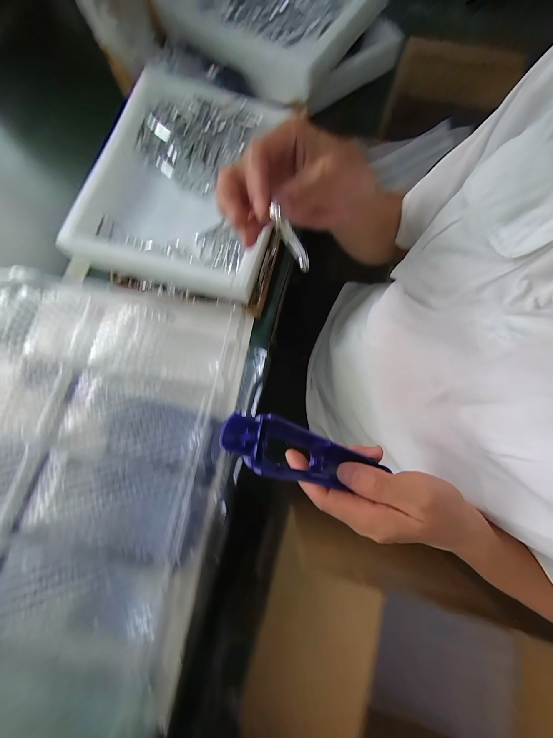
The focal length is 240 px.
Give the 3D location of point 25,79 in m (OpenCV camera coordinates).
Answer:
(-0.536, -0.617, 0.502)

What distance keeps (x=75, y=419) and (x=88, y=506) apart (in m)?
0.11

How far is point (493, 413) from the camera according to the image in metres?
0.22

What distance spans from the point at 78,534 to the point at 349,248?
0.53 m

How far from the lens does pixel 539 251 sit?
18.8cm

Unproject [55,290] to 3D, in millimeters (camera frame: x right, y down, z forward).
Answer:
(-335, -118, 356)

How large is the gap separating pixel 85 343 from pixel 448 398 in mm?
469

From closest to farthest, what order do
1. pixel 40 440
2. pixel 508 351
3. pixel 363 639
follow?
pixel 508 351, pixel 40 440, pixel 363 639

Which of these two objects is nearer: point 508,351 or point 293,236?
point 293,236

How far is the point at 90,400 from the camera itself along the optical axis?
30.7 centimetres

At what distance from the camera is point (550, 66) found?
181mm

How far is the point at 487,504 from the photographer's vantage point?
8.76 inches

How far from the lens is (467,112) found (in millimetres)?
1000

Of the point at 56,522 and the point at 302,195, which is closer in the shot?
the point at 302,195

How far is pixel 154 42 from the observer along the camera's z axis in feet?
1.38

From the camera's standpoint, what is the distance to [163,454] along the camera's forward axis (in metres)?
0.30

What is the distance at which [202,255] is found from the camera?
358 millimetres

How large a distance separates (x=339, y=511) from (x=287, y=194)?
0.25 meters

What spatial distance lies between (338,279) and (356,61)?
0.38m

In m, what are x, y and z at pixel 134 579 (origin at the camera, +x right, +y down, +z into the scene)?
(-0.156, 0.232, 0.259)

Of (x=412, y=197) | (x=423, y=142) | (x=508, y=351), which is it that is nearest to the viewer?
(x=508, y=351)

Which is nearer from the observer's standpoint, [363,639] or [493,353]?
[493,353]

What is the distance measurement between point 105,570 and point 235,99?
2.239ft
